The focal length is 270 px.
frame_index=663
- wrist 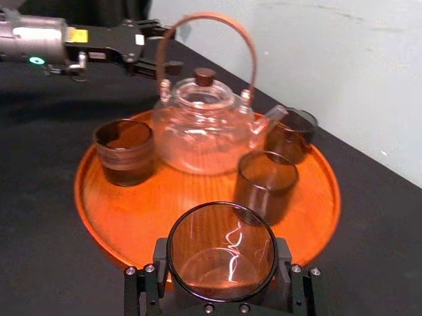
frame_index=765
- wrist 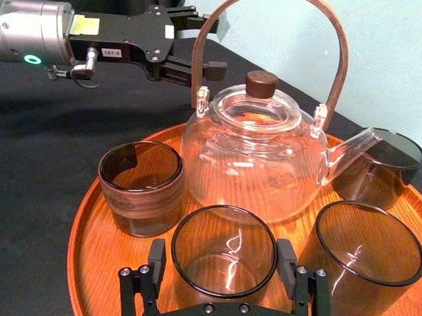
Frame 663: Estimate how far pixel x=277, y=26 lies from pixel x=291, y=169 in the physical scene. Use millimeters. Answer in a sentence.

Pixel x=277, y=26 lies at a distance from pixel x=291, y=169 of about 360 mm.

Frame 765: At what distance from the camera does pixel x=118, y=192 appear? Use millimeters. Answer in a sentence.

From where the picture was taken, pixel x=118, y=192 is about 200 mm away.

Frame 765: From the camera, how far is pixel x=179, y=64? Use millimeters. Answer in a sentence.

Pixel x=179, y=64 sits 263 mm from the camera.

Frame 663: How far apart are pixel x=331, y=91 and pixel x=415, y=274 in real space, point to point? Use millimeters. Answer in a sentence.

The actual distance between pixel x=331, y=91 and pixel x=415, y=274 is close to 311 mm.

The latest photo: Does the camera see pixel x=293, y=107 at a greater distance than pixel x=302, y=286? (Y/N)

Y

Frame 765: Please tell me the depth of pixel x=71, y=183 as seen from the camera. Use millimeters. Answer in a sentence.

The range from the camera to pixel x=71, y=183 is 294 mm.

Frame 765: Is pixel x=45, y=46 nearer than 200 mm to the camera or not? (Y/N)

N

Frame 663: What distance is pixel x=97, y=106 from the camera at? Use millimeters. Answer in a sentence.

The range from the camera to pixel x=97, y=106 is 502 mm.

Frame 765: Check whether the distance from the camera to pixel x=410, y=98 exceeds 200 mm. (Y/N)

Y

